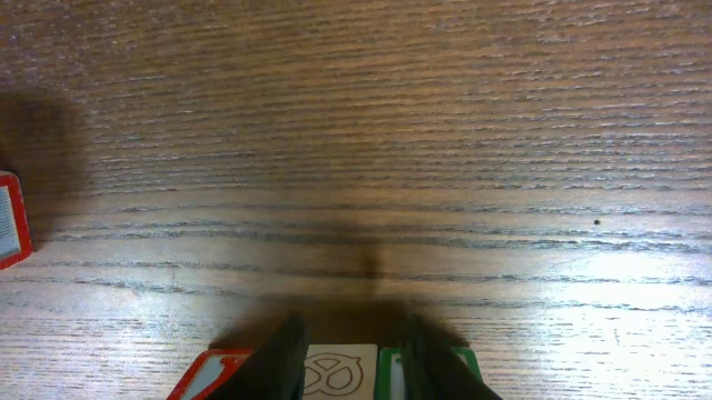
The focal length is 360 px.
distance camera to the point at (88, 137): 108mm
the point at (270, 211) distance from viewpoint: 108mm
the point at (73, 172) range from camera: 112mm
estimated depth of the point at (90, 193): 114mm
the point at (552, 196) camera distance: 98mm
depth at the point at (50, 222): 118mm
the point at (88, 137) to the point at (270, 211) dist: 60mm
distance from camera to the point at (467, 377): 62mm
